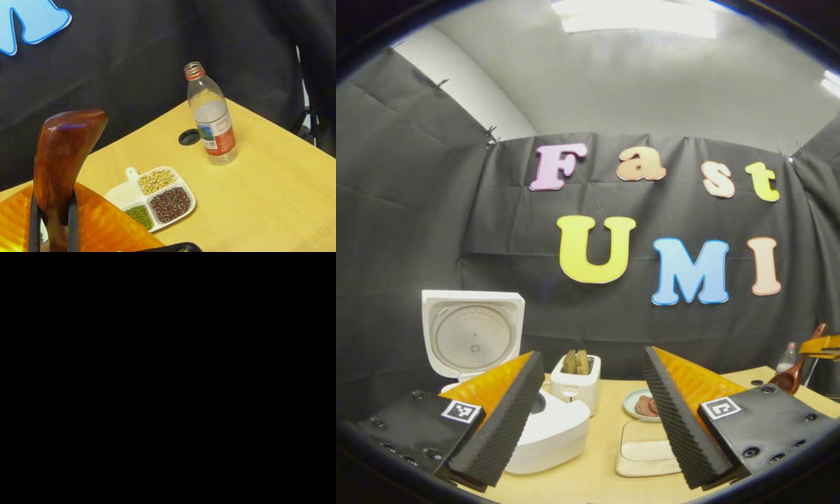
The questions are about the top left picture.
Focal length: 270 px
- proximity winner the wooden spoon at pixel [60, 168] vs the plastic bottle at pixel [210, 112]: wooden spoon
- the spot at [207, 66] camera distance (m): 0.792
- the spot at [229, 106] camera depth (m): 0.631
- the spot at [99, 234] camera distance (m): 0.096
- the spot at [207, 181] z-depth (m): 0.476
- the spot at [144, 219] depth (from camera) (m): 0.428
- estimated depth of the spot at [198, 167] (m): 0.514
